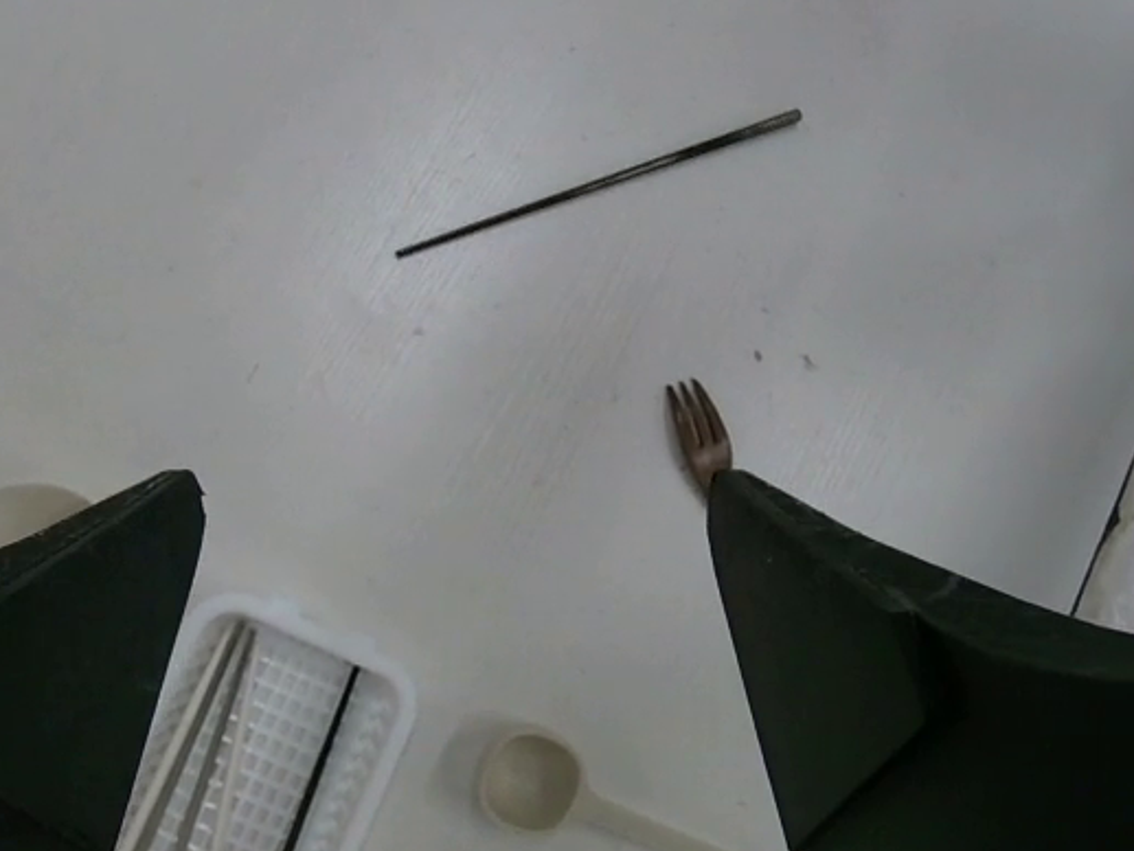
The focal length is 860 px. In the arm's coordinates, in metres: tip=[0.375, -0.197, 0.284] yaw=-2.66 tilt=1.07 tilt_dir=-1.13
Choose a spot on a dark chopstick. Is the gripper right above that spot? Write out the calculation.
Dark chopstick: at (788, 119)
Going straight down, the gripper lands at: (424, 528)
Error right in the picture: about 0.193 m
Error up in the picture: about 0.216 m
Picture right, in the arm's axes = (cos(yaw), sin(yaw)) = (cos(-2.66), sin(-2.66)) = (-0.886, -0.463)
Picture up, in the arm's axes = (-sin(yaw), cos(yaw)) = (0.463, -0.886)
Move = error right * picture right + error up * picture up = 0.193 * (-0.886, -0.463) + 0.216 * (0.463, -0.886) = (-0.071, -0.281) m
Goal = tip + move = (0.375, -0.197) + (-0.071, -0.281) = (0.304, -0.478) m
Length of the move = sqrt((-0.071)^2 + (-0.281)^2) = 0.290 m
Lined up (within 0.02 m)? 0.290 >= 0.02, so no
